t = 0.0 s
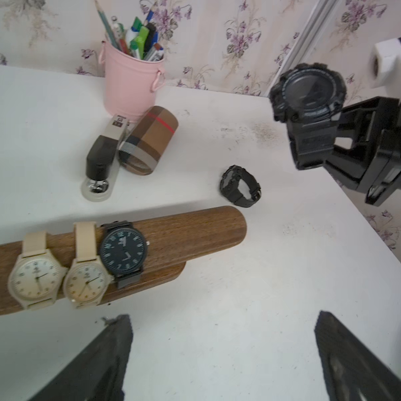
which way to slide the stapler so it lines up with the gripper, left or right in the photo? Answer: right
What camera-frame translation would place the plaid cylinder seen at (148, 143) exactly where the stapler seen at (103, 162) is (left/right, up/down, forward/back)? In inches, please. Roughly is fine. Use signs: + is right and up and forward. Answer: [-1, -2, -3]
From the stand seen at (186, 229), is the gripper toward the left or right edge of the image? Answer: right
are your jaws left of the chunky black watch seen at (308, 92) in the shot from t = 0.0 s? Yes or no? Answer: Yes
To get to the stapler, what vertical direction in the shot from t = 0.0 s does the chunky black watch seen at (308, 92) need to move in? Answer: down
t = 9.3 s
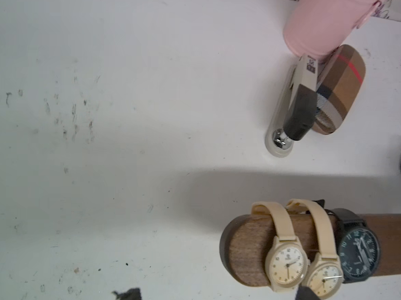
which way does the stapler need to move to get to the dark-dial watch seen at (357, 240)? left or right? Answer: right
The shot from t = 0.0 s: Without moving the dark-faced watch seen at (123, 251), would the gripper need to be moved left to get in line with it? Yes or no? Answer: Yes
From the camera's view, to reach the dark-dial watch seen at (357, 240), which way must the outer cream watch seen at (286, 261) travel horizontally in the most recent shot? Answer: right
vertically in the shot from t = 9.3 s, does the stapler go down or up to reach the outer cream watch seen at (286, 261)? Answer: down
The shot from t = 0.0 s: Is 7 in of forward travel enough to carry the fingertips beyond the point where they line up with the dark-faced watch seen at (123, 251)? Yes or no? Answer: Yes
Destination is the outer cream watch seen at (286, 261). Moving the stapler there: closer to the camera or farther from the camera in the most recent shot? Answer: closer
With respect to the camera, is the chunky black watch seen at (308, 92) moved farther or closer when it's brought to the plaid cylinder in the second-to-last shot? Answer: farther
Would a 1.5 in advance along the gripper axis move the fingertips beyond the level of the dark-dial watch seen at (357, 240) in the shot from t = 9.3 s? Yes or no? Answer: No
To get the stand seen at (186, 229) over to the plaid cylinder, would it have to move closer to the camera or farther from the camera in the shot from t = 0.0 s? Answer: farther
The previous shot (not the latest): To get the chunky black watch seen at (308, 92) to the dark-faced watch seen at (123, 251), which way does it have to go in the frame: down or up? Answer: down
